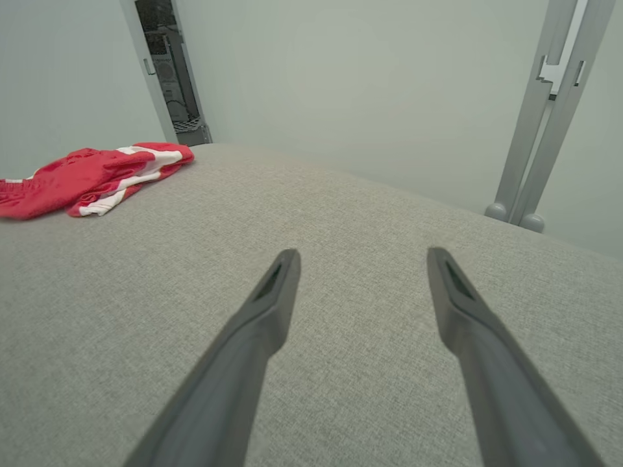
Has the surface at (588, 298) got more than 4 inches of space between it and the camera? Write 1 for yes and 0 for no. 1
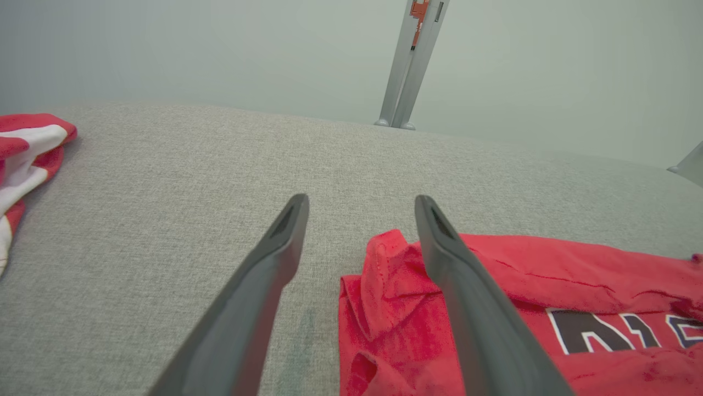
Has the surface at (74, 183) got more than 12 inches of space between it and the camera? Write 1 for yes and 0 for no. 0
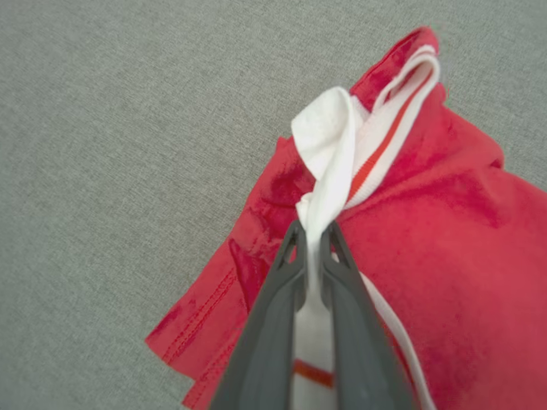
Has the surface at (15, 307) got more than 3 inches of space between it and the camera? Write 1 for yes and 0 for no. 1
